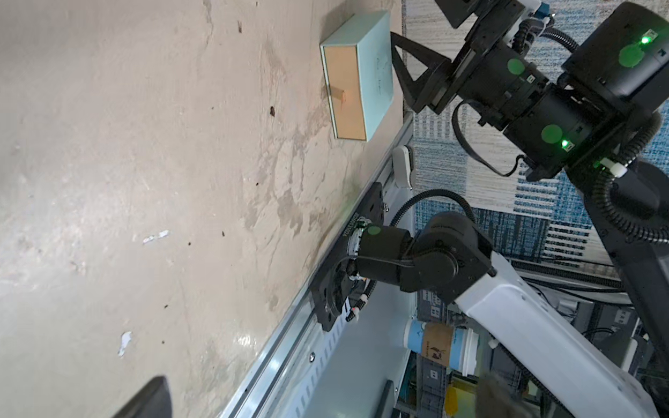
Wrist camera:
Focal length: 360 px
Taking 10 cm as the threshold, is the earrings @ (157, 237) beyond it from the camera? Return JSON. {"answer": true}
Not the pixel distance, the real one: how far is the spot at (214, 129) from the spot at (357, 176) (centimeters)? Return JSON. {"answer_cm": 23.9}
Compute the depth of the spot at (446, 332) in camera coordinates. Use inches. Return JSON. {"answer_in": 30.1}
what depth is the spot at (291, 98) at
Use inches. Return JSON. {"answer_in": 11.0}
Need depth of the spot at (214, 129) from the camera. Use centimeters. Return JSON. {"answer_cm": 20.9}
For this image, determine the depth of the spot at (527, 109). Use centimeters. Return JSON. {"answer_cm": 31.3}
